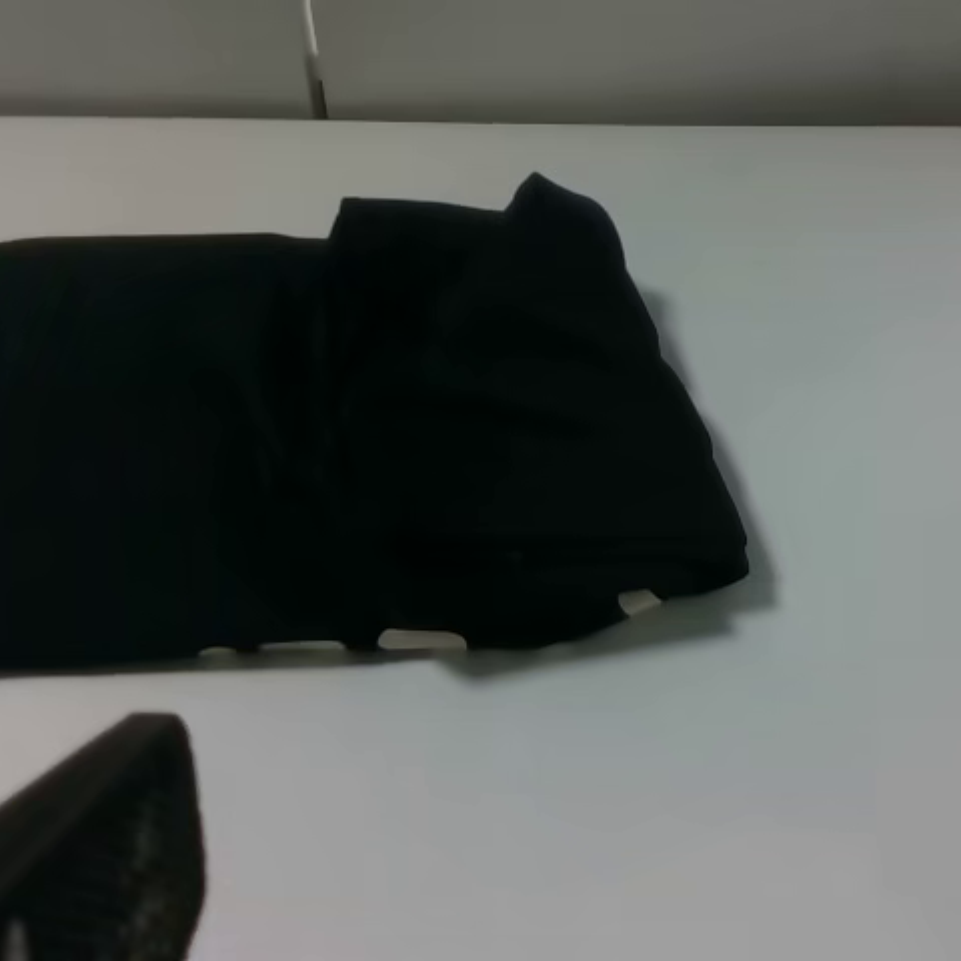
remaining stroke from fingertips to the black T-shirt at (339, 443) (centimetres):
35.0
the black T-shirt at (339, 443) lateral displacement relative to the gripper (centimetres):
left by 10.3
